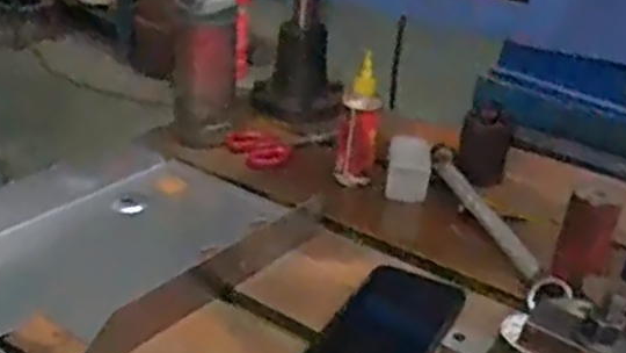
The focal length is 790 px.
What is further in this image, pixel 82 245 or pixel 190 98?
pixel 190 98

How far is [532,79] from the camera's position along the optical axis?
32.16 inches

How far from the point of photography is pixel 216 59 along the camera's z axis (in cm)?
93.7

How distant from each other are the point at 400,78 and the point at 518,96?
313 mm

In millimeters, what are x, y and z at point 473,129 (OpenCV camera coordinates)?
(171, -49, 862)

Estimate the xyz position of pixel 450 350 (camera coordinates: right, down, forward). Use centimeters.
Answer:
(8.9, 11.3, 51.7)

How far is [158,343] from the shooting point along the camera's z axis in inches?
22.59

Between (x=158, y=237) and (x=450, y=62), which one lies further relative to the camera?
(x=450, y=62)

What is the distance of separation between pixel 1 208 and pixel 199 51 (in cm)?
31.3

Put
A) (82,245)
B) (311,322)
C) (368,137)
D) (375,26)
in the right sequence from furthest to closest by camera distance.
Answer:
(375,26) > (368,137) > (82,245) > (311,322)

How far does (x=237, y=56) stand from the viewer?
3.119 feet

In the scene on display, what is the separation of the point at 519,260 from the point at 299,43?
43.4 cm

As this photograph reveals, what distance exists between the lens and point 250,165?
89.5 cm

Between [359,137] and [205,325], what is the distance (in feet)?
0.98

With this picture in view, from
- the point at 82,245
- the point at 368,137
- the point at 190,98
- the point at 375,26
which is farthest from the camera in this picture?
the point at 375,26

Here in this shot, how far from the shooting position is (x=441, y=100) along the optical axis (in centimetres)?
118.3

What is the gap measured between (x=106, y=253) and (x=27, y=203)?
0.288 feet

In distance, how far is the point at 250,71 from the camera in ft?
3.18

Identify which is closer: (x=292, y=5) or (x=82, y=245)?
(x=82, y=245)

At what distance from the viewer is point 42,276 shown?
2.349 ft

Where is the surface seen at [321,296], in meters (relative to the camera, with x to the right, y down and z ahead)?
(0.007, 0.095, 0.625)

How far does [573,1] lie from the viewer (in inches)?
29.99

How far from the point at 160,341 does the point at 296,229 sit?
0.564 feet
